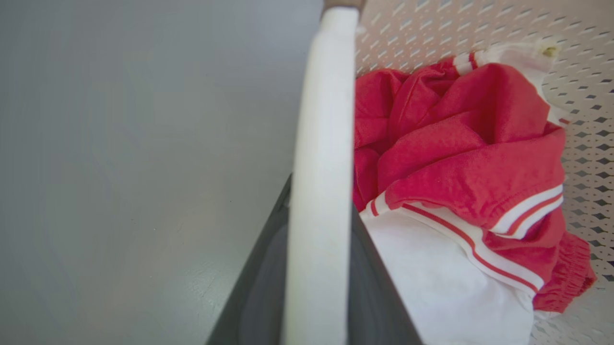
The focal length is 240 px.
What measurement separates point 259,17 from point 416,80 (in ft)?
0.450

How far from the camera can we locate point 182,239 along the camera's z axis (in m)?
0.194

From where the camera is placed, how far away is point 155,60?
18.1cm

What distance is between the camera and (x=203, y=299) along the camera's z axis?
201 mm

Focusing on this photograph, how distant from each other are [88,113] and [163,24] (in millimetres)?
91

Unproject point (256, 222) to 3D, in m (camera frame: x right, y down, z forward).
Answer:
(-0.043, 0.049, 0.204)

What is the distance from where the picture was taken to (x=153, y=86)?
18.2 centimetres

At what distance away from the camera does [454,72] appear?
0.155 meters

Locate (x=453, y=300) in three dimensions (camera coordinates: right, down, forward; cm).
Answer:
(9.3, 8.6, 14.5)

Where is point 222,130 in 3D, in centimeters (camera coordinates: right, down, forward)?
(-6.9, -2.9, 19.5)

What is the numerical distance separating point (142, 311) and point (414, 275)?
0.708ft

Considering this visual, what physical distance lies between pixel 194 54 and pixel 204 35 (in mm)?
18

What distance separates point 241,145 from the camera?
0.651ft

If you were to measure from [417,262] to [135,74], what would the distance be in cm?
24.6

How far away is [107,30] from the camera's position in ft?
0.580

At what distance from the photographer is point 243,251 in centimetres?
20.5

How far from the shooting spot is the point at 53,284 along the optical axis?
0.576 feet

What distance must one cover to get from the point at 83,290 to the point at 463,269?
0.285 m
